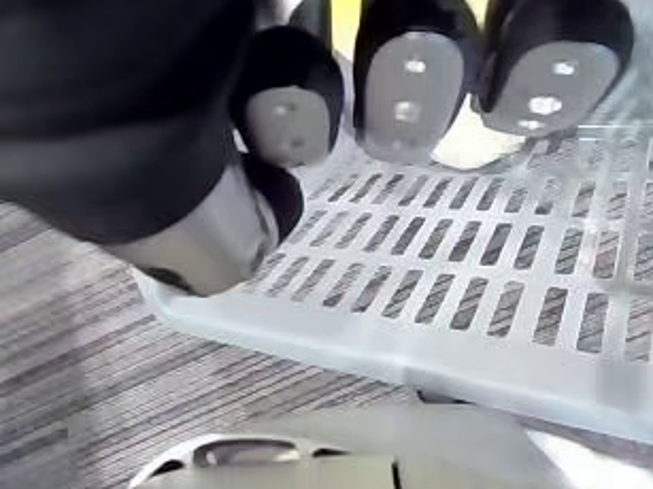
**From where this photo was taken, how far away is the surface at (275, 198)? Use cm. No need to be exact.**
It's roughly 11 cm from the lens.

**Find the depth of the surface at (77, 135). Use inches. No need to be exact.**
The surface at (77, 135) sits about 3 in away.

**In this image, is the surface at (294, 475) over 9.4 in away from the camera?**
No.

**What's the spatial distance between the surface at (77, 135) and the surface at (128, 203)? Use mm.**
Approximately 13 mm.

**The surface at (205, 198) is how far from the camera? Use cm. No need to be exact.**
Somewhere near 9 cm.

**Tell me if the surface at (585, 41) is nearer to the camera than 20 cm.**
Yes.

